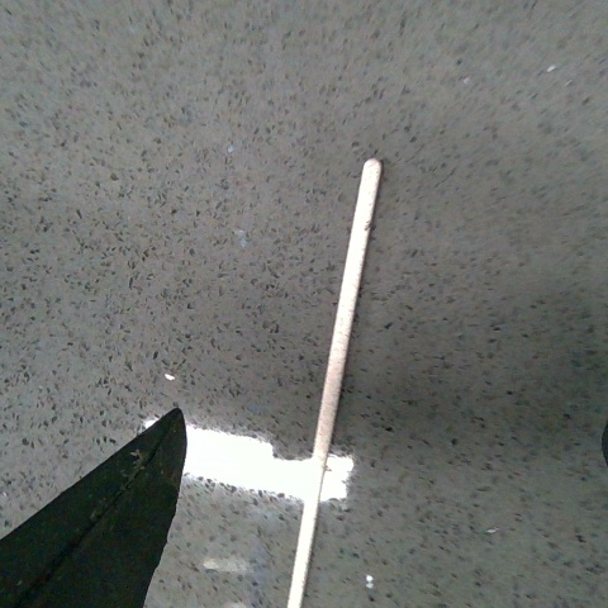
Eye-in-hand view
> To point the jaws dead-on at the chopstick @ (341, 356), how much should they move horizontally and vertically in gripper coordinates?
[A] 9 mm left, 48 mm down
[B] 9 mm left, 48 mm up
A
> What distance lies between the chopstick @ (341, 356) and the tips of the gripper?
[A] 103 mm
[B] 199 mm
A
